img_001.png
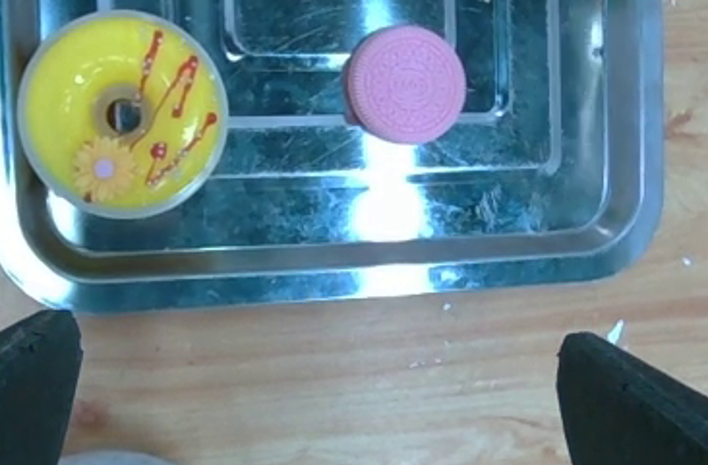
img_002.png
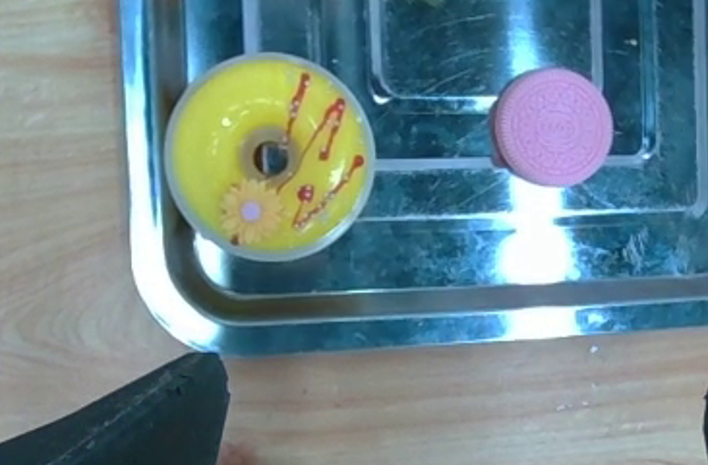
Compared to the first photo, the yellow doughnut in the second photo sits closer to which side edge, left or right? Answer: right
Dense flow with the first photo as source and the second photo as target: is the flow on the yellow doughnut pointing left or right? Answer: right
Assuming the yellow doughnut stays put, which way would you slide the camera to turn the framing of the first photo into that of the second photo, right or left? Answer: left
